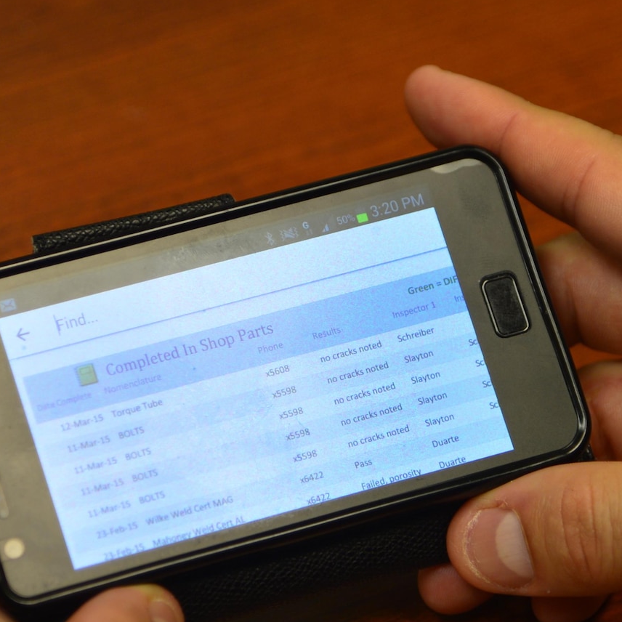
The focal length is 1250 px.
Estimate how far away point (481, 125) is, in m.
0.268
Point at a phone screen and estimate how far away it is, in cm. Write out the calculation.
Location: (253, 378)
Opposite edges: (35, 434), (471, 325)
Size in the image = √((471 - 35)² + (434 - 325)²) = 449 px
Real size ≈ 8.7 cm
Depth = focal length · real size / size in the image = 1250 · 8.7 / 449 = 24.2 cm
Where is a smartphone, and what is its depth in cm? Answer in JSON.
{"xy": [240, 381], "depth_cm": 24.0}
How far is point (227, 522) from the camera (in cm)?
23.8
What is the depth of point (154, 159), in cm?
29.0
